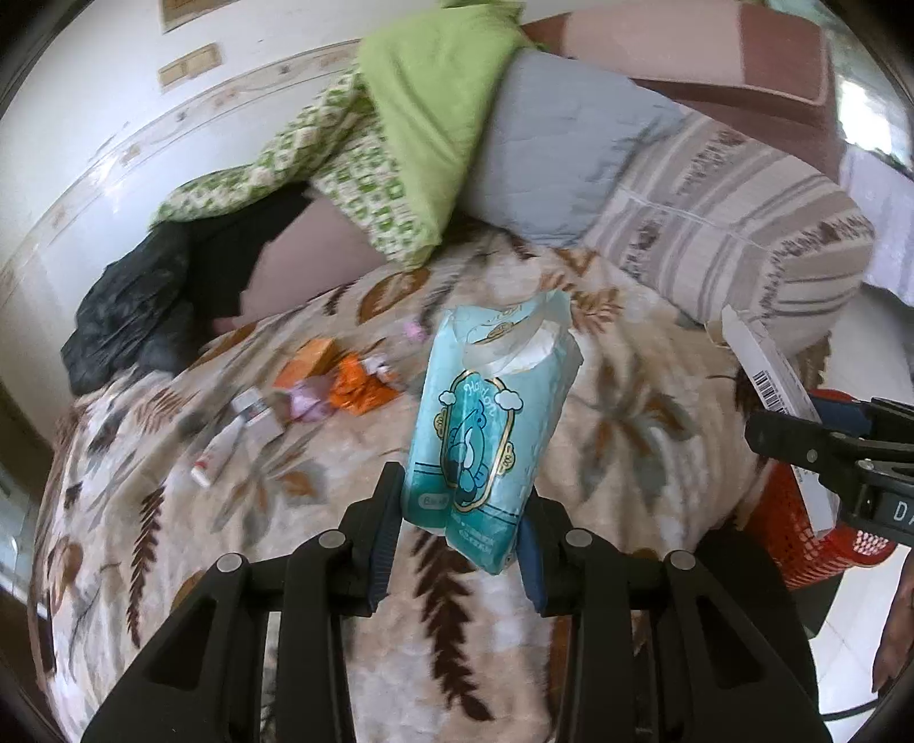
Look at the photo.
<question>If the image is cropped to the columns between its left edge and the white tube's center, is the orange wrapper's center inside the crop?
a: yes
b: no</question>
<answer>b</answer>
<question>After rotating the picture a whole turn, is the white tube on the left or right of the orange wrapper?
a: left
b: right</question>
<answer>a</answer>
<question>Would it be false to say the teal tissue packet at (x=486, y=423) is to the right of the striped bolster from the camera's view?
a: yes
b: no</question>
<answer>a</answer>
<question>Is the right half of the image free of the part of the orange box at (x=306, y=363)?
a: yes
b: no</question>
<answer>a</answer>
